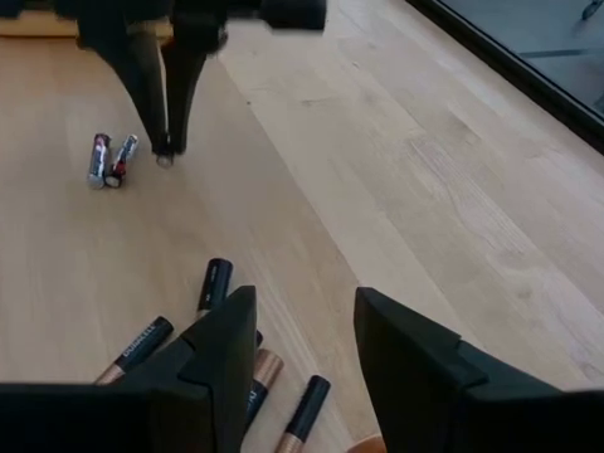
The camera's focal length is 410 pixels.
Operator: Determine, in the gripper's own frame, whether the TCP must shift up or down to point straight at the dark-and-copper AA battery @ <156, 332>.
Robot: Down.
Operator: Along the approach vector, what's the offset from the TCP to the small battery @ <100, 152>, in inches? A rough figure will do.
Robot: 7 inches.
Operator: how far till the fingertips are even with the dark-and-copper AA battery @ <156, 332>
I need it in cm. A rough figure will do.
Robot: 7 centimeters.
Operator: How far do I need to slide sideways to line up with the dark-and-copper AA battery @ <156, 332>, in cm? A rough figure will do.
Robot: Left by 6 centimeters.
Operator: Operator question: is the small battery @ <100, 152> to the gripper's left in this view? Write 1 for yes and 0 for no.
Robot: 1
